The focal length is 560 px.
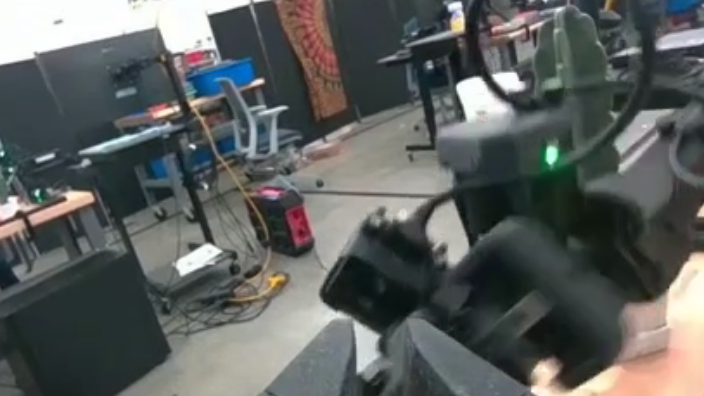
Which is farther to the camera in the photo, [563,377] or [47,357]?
[47,357]

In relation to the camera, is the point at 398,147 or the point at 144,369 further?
the point at 398,147

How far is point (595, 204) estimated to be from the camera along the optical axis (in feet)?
0.971

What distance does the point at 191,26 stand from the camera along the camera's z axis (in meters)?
5.358

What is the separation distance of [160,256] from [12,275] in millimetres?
1265

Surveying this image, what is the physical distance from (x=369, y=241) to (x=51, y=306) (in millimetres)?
2274

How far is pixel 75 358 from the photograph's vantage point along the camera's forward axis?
2221 mm

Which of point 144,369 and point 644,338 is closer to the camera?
point 644,338

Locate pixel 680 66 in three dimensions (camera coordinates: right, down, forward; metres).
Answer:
(0.634, -0.252, 1.130)

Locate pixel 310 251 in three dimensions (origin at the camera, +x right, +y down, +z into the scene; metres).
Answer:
(-0.266, 0.342, 3.516)

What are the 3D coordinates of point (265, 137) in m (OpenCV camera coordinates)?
(-0.711, -0.486, 4.606)

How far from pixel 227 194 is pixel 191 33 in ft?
6.304

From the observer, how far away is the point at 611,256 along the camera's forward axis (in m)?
0.301

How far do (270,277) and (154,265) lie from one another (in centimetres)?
88.6

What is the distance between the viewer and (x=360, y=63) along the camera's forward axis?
237.11 inches

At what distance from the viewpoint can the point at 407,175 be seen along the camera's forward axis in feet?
14.649

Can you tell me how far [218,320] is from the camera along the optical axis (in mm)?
2881

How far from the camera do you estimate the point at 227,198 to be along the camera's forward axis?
4.304 meters

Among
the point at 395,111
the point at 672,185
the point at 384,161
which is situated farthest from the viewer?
the point at 395,111

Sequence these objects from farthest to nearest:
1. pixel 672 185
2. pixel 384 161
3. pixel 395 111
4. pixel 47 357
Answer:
1. pixel 395 111
2. pixel 384 161
3. pixel 47 357
4. pixel 672 185

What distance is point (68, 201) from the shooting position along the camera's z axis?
253.0cm

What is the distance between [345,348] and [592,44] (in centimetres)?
53.5

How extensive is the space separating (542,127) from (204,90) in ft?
15.355
